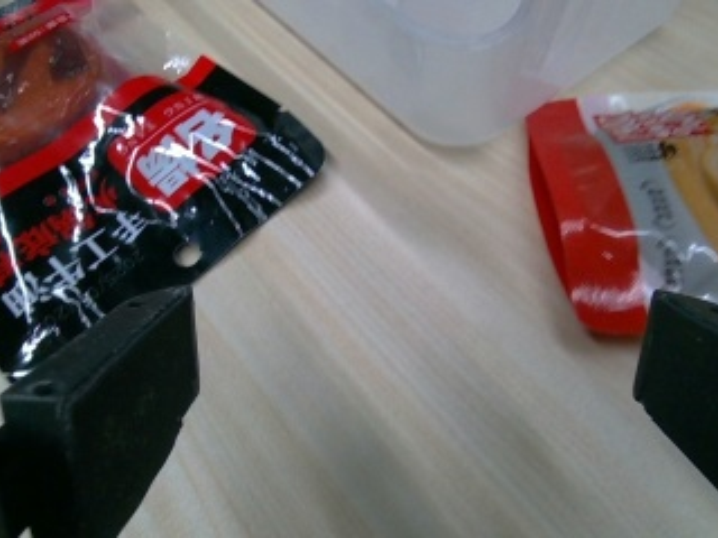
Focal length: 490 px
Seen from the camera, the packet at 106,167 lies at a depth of 6.3 in.
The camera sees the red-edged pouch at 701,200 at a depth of 5.5 in.
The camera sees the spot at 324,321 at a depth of 5.7 in.
